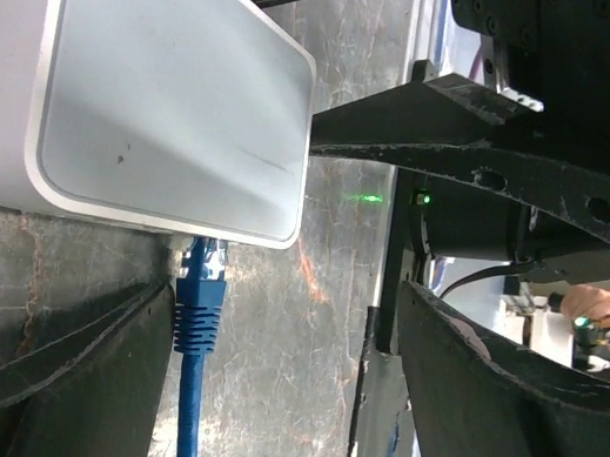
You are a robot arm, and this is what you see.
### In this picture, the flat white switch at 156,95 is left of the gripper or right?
Left.

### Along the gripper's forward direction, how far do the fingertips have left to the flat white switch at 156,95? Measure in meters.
0.017 meters.

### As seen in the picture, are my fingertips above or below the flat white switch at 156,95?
Below.

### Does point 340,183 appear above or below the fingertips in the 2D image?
Above.

